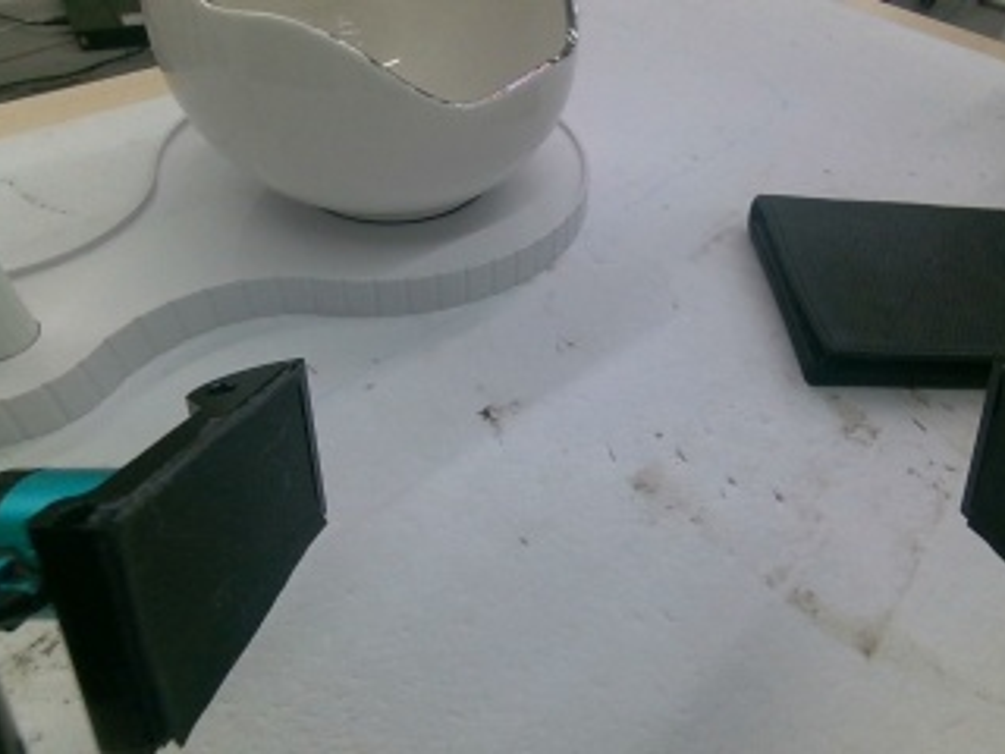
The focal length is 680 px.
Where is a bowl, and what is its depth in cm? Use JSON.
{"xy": [378, 102], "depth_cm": 18.5}
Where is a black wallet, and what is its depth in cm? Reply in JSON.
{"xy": [924, 290], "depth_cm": 24.6}
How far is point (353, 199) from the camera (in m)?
0.215
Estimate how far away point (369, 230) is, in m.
0.242
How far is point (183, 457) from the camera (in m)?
0.067
